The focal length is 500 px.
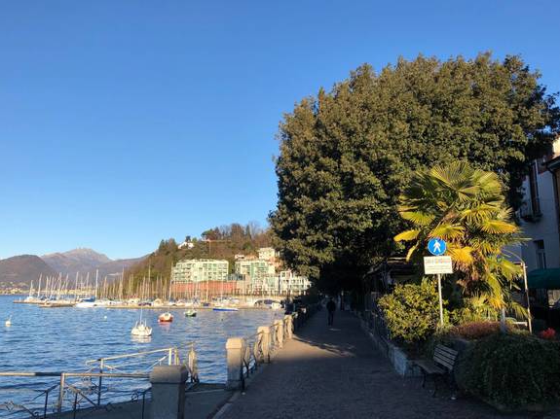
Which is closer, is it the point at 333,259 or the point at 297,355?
the point at 297,355

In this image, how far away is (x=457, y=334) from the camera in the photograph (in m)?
10.3

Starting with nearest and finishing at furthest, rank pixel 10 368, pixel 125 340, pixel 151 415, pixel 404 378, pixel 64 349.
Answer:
1. pixel 151 415
2. pixel 404 378
3. pixel 10 368
4. pixel 64 349
5. pixel 125 340

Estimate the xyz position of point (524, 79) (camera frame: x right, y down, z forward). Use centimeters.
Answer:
(1010, -539, 2065)

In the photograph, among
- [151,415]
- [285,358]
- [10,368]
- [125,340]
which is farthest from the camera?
[125,340]

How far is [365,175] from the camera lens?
18.0 m

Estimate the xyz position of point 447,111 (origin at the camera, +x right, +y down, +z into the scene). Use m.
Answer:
(6.17, -3.63, 18.41)

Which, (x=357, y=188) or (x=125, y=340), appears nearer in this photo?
(x=357, y=188)

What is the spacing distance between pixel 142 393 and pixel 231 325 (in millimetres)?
68897

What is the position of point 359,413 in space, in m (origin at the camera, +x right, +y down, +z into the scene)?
(1.36, 3.49, 8.53)

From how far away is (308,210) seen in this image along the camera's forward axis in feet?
69.7

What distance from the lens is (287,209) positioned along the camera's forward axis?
26.5m

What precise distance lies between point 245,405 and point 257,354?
191 inches

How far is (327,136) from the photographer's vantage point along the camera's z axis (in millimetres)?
21189

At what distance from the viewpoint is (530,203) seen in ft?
83.4

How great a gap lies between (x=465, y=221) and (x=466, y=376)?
4.41 meters

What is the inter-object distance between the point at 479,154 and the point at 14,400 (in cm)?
2018

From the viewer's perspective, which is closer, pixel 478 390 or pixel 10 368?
pixel 478 390

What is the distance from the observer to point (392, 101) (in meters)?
19.1

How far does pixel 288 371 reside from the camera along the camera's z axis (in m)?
13.5

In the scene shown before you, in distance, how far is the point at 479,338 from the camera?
9.46 meters

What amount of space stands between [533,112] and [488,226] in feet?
34.2

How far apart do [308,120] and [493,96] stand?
914cm
